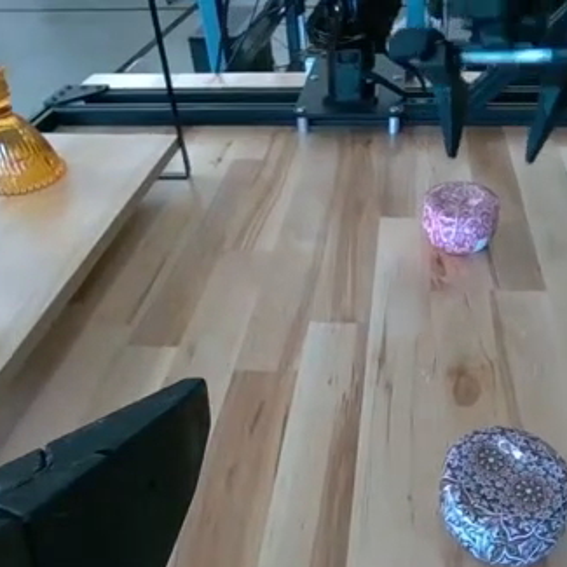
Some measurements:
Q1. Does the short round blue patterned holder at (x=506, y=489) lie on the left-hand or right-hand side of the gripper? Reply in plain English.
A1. With the gripper as reference, the short round blue patterned holder at (x=506, y=489) sits to the right.

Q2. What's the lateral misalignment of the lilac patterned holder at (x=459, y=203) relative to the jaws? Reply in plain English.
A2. The left-right offset of the lilac patterned holder at (x=459, y=203) with respect to the end effector is 66 mm right.

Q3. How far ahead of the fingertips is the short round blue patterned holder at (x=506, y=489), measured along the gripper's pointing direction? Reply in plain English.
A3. Along where the gripper points, the separation between its tips and the short round blue patterned holder at (x=506, y=489) is 124 mm.

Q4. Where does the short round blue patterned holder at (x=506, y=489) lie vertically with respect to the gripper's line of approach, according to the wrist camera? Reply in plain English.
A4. In the wrist camera image, the vertical offset of the short round blue patterned holder at (x=506, y=489) from the gripper's pointing line is 109 mm down.

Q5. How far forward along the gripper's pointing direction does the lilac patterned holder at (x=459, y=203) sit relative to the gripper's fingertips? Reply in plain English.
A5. Only counting the approach direction, the lilac patterned holder at (x=459, y=203) is forward of the fingertip plane by 368 mm.

